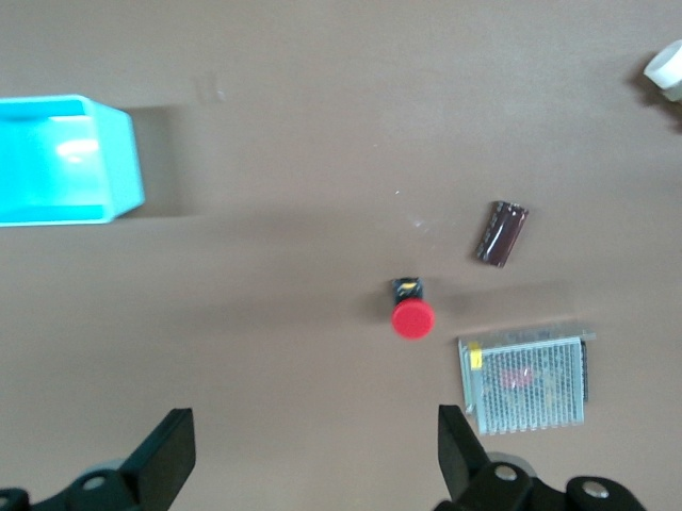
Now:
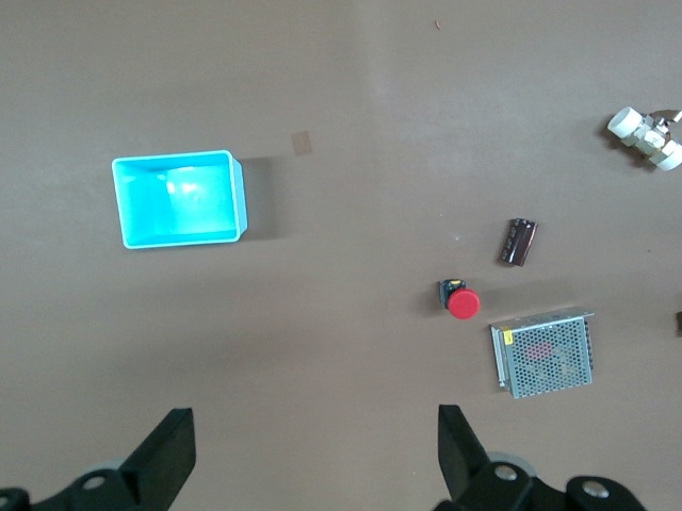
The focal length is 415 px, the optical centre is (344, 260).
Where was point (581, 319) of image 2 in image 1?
[576, 341]
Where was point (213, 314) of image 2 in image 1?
[108, 307]
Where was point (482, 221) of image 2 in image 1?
[453, 203]
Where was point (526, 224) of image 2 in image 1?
[512, 210]
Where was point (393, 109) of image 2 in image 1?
[334, 39]
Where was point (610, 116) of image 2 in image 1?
[650, 55]
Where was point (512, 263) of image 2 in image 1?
[488, 262]
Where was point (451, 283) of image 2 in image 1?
[402, 287]
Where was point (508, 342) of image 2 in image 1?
[476, 365]
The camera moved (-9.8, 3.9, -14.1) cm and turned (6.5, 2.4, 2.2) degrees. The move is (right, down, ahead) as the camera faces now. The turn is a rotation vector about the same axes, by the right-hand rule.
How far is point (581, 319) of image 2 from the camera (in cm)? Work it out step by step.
In image 1: (576, 341)
Lens distortion: small
With the camera's turn undone = (576, 341) rotated by (-6.5, -2.4, -2.2) degrees = (564, 380)
Disparity in y = 380 - 319 = 61 px
Pixels from centre = 380 - 260 = 120 px
Depth = (focal length * move down - pixels from centre * move ahead) / disparity = (415 * 3.9 - 120 * (-14.1)) / 61 = (1618.5 - (-1692)) / 61 = 3310.5 / 61 = 54.3 cm
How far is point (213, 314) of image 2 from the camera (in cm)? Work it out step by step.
In image 1: (108, 307)
Lens distortion: small
With the camera's turn undone = (108, 307) rotated by (-6.5, -2.4, -2.2) degrees = (82, 367)
Disparity in x = 82 - 213 = -131 px
Pixels from centre = 82 - 344 = -262 px
Depth = (focal length * move right - pixels from centre * move ahead) / disparity = (415 * (-9.8) - (-262) * (-14.1)) / (-131) = (-4067 - 3694.2) / (-131) = -7761.2 / (-131) = 59.2 cm
